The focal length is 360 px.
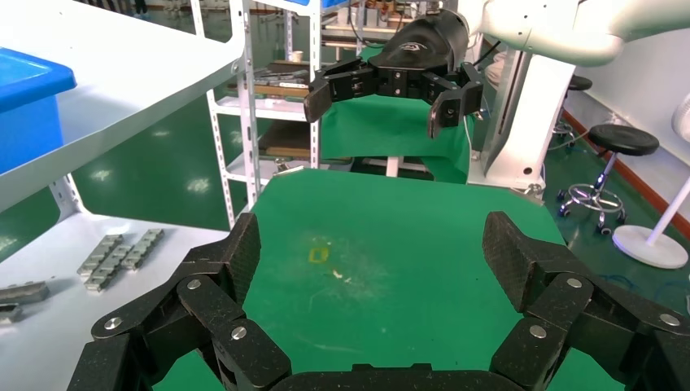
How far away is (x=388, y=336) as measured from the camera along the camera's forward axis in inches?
18.20

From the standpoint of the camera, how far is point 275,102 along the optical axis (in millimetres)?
1487

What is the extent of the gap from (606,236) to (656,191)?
0.621 m

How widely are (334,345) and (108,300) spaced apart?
43.7 cm

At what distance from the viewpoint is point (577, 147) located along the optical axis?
299.5 cm

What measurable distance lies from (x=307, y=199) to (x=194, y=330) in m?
0.613

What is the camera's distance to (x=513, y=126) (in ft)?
5.386

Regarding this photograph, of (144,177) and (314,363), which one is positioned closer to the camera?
(314,363)

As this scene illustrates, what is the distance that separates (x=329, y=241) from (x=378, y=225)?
0.102m

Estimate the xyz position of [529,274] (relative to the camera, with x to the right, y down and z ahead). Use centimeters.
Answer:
(6.2, 2.5, 12.0)

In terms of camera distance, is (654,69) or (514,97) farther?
(654,69)

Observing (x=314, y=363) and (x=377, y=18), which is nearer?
(x=314, y=363)

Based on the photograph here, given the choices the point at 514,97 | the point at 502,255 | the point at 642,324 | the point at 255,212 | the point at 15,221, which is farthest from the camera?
the point at 15,221

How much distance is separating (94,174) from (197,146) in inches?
27.24

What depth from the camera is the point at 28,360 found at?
1.700ft

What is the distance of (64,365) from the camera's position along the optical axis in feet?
1.684

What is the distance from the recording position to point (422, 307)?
50.4cm

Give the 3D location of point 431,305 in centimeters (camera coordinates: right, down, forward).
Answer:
(12.3, 15.1, 50.9)

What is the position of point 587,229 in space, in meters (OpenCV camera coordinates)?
(1.438, 0.175, 2.088)

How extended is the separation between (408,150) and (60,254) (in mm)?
1115

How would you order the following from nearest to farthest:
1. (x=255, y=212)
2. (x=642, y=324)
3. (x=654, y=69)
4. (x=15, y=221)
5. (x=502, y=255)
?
(x=642, y=324) → (x=502, y=255) → (x=255, y=212) → (x=15, y=221) → (x=654, y=69)

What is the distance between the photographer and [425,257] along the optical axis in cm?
59.1

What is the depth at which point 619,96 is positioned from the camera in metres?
2.665
